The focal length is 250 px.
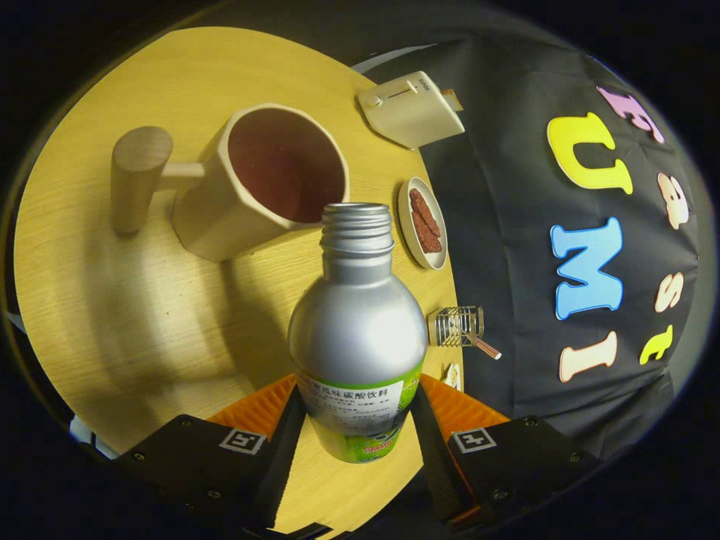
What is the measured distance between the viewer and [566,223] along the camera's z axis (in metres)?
0.527

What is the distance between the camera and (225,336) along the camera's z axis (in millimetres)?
191

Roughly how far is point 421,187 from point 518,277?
429 mm

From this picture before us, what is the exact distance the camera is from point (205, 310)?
183mm

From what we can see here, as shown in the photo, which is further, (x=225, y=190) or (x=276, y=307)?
(x=276, y=307)

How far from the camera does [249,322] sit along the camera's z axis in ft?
0.695

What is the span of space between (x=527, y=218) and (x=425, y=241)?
39.8cm

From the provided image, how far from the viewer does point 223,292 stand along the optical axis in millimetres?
199

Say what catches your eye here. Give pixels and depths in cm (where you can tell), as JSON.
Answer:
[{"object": "wooden handle", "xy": [142, 165]}, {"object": "open silver aluminium bottle", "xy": [357, 330], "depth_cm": 8.5}]

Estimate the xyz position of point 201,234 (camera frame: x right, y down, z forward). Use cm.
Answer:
(-11.3, -3.0, 14.8)

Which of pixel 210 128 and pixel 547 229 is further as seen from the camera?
pixel 547 229

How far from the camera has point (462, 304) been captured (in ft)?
2.439

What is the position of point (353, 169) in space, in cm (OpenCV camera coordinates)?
(-1.1, -19.6, 38.3)

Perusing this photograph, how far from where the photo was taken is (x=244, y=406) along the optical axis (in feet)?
0.305

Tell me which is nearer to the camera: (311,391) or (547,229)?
(311,391)

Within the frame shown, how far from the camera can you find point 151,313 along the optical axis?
0.475ft

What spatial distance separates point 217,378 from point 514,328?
80.0 centimetres

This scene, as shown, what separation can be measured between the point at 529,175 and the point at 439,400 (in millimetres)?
770
